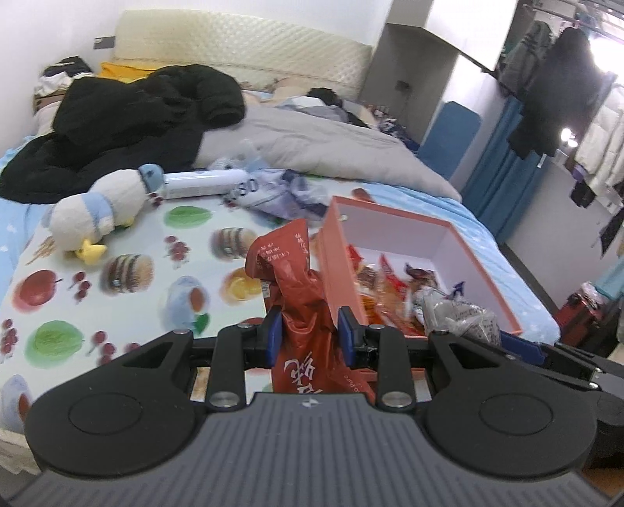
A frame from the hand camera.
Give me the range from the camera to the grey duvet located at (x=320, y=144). The camera is 93.6 centimetres from the grey duvet located at (x=320, y=144).
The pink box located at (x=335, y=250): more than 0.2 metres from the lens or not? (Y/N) Y
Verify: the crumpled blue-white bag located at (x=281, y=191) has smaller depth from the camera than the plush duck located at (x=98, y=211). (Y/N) N
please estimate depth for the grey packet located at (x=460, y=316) It's 17.9 centimetres away.
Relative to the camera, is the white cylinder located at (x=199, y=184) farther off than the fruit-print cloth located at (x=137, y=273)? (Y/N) Y
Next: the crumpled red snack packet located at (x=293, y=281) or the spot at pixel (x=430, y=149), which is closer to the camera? The crumpled red snack packet located at (x=293, y=281) is closer to the camera.
